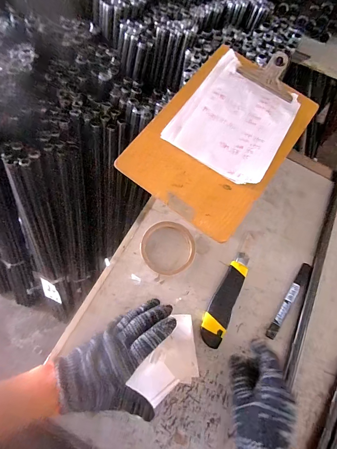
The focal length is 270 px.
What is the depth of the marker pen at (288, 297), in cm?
44.1
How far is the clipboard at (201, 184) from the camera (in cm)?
40.0
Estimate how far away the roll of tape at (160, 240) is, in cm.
45.1
